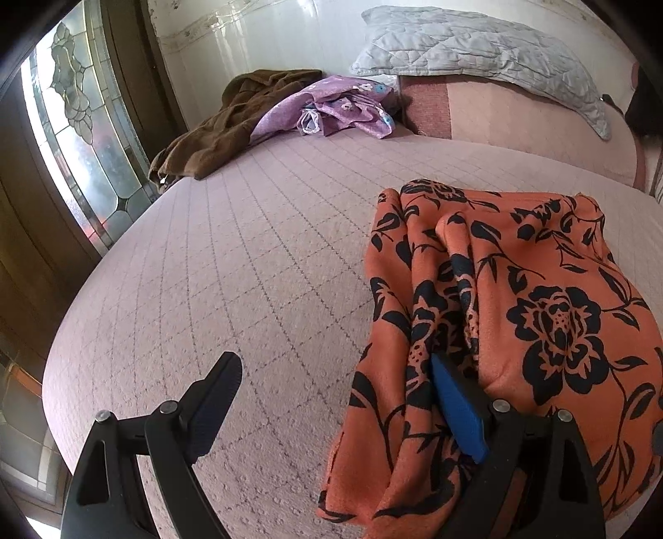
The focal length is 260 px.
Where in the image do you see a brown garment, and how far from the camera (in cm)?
(216, 133), 44.6 cm

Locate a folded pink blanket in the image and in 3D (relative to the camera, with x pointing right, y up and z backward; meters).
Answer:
(518, 125), at (0.404, 0.344, -0.349)

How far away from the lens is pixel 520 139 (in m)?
0.368

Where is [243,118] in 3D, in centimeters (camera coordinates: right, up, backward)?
(-19.5, 37.0, -45.3)

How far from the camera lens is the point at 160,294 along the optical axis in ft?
0.725

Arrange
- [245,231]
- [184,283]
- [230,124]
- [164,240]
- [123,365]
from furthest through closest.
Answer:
[230,124]
[164,240]
[245,231]
[184,283]
[123,365]

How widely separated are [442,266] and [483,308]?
41mm

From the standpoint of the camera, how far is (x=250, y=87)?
62.3 cm

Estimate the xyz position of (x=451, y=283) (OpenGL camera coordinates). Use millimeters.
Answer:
(63, 1, -123)

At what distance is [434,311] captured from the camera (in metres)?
0.112

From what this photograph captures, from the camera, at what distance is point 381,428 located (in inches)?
3.25

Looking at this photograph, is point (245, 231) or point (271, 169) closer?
point (245, 231)

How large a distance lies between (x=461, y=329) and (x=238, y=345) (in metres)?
0.139

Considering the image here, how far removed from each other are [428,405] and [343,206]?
22.4 centimetres

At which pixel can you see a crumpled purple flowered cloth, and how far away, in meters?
(332,108), 0.380 meters

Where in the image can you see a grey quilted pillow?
(477,54)

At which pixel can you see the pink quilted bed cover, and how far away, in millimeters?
(249,270), 219 millimeters

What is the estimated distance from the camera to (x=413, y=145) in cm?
38.6

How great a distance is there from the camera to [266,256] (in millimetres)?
227

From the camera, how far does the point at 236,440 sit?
118mm

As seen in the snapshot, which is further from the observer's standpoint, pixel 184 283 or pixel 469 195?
pixel 184 283

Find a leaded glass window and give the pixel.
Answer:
(83, 125)

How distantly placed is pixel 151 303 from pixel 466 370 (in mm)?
270
